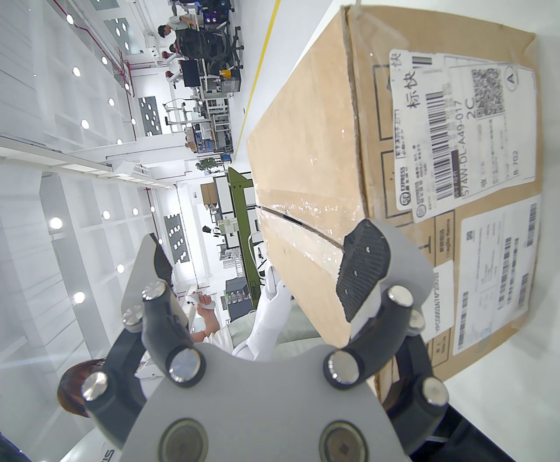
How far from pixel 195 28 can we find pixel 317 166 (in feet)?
16.841

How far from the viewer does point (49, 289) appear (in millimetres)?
3690

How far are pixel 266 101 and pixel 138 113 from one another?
17.674ft

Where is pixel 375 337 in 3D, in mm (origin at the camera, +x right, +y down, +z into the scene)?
(33, 37, 63)

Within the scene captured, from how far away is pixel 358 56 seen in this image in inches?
3.38

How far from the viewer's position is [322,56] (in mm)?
105

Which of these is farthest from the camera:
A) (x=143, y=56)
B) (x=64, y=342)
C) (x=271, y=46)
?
(x=143, y=56)

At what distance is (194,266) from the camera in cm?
688.6

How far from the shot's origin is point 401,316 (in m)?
0.067

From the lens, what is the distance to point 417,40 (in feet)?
0.294

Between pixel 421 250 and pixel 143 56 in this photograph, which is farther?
pixel 143 56

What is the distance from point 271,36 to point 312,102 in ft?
8.954

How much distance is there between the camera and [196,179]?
6.563 metres

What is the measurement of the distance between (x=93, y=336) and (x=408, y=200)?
6355mm

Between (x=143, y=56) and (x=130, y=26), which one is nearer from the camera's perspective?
(x=130, y=26)

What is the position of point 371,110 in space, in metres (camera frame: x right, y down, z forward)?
(0.046, -0.051, 0.091)

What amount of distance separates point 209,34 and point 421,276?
4.898 m

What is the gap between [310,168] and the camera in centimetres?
15.1

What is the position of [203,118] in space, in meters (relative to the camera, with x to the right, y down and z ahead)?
(-1.797, -2.755, 5.487)

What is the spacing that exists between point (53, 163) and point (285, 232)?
18.236ft

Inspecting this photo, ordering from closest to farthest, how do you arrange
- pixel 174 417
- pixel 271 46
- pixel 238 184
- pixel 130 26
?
1. pixel 174 417
2. pixel 238 184
3. pixel 271 46
4. pixel 130 26

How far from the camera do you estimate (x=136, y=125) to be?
607.9 centimetres

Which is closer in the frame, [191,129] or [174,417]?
[174,417]
